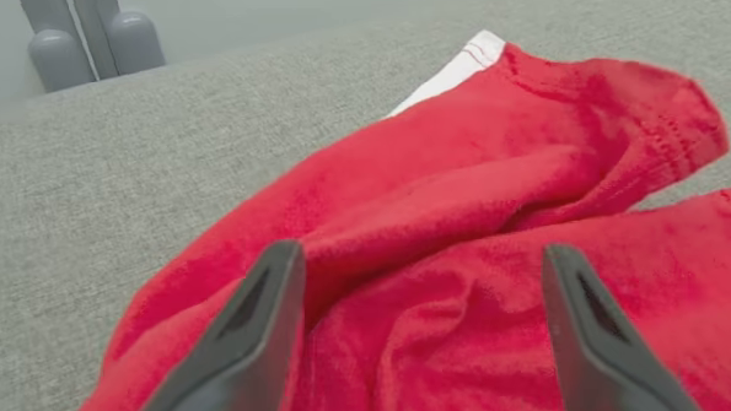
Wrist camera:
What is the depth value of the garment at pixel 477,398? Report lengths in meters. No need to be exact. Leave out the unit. 0.13
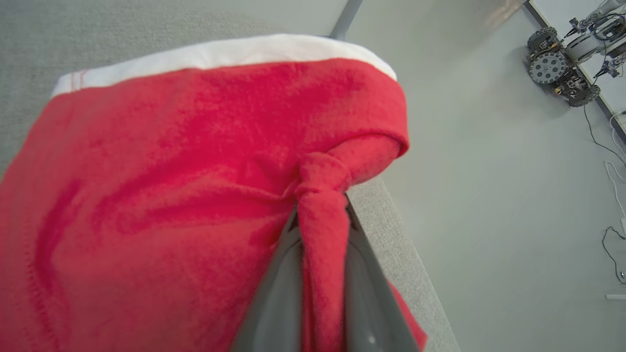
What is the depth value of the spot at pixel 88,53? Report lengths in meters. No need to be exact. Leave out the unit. 0.15
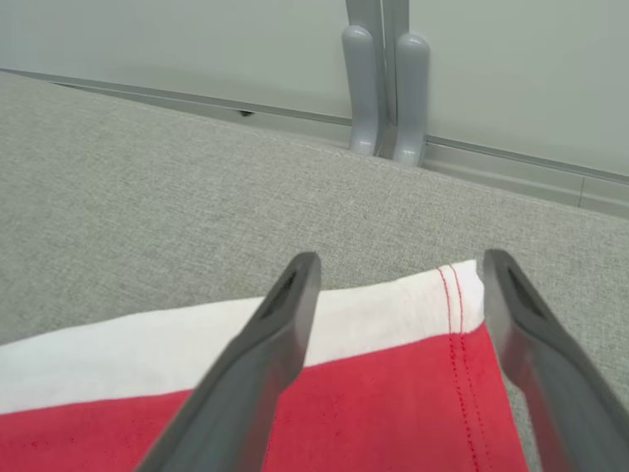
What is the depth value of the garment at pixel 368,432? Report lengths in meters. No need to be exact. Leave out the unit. 0.16
